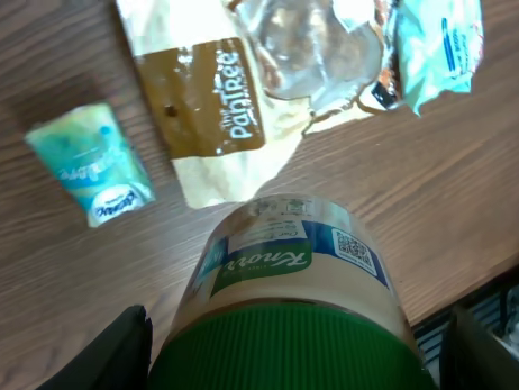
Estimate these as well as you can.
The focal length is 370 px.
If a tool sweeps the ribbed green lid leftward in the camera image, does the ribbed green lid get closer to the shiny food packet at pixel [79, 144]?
yes
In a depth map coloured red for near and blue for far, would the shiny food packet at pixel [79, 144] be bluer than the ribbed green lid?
yes
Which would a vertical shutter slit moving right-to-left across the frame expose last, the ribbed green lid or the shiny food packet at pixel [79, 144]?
the shiny food packet
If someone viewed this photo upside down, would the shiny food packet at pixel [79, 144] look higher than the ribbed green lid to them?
no
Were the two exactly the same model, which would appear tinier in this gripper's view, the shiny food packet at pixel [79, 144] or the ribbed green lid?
the shiny food packet
